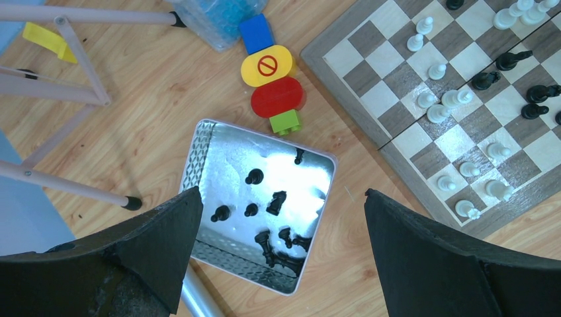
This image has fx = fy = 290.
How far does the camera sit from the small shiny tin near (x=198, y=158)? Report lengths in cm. 37.0 cm.
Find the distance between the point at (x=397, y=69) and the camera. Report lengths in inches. 12.1 in.
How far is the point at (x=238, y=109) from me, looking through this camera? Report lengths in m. 0.376 m.
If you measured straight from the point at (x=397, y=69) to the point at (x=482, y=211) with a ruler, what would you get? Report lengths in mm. 177 mm.
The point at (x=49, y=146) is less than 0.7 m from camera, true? Yes.
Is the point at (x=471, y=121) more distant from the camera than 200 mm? Yes.
